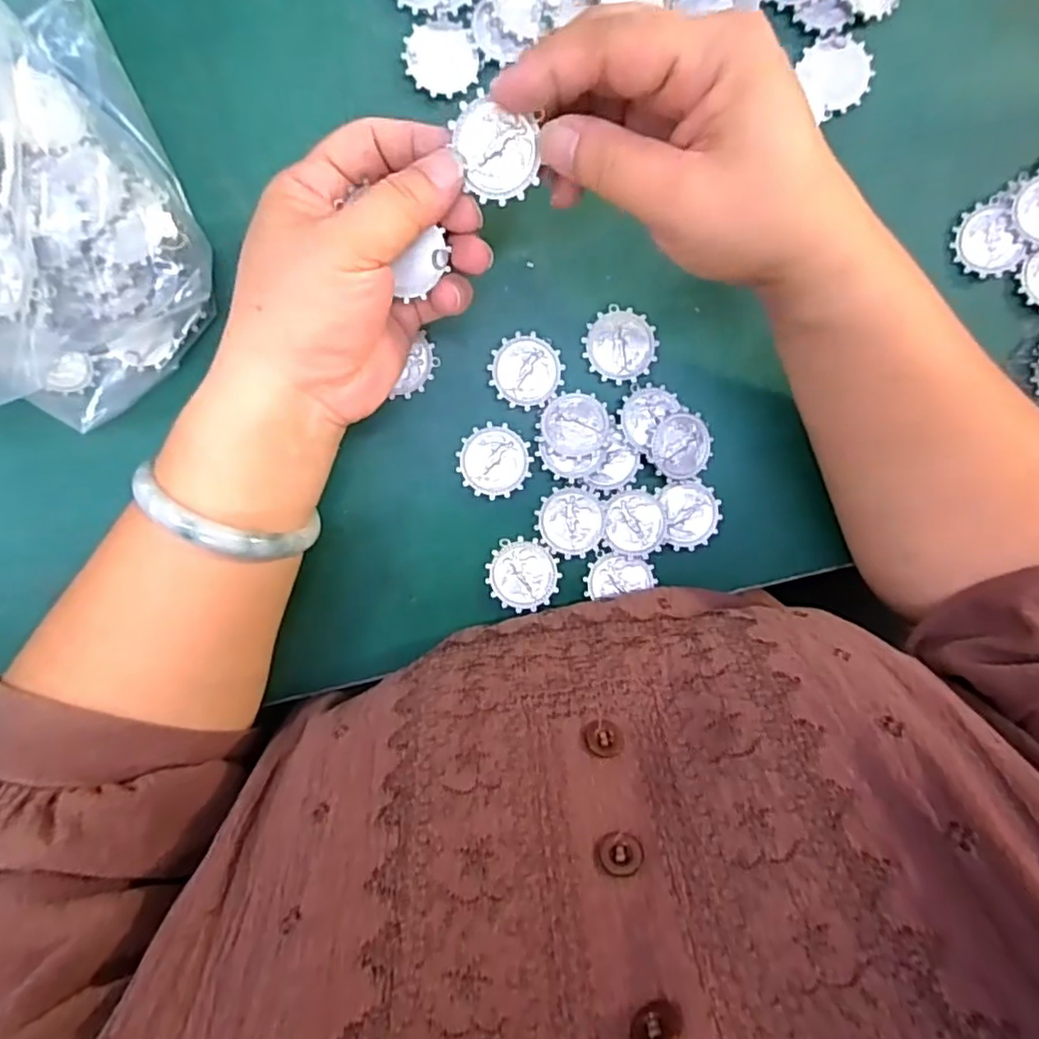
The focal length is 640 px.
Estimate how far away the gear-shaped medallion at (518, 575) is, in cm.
30.4
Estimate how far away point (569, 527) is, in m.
0.300
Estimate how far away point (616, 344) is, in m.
0.297
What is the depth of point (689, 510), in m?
0.303
